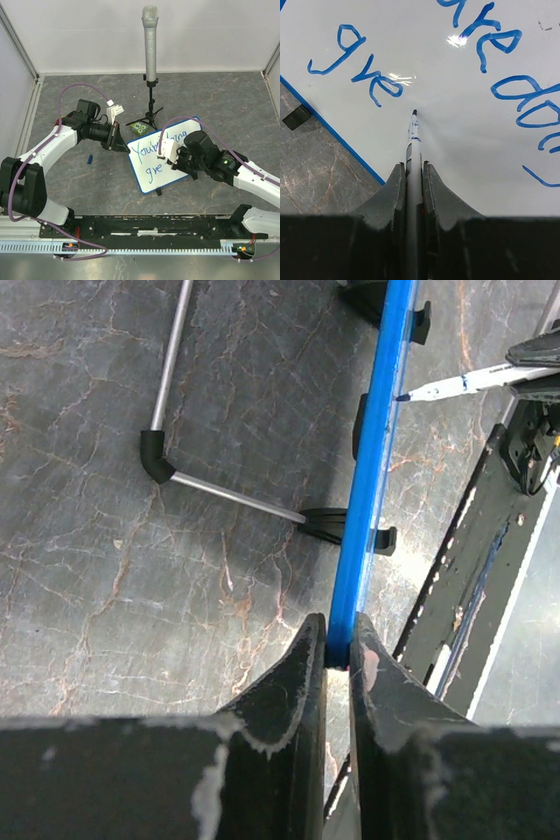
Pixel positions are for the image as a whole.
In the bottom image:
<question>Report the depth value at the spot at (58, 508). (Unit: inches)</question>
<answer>approx. 9.1 inches</answer>
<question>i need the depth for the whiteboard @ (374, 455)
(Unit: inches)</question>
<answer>approx. 4.5 inches</answer>
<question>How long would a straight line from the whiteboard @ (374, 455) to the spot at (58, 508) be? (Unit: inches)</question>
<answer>approx. 6.5 inches</answer>
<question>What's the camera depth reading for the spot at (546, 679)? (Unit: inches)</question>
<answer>approx. 21.0 inches</answer>
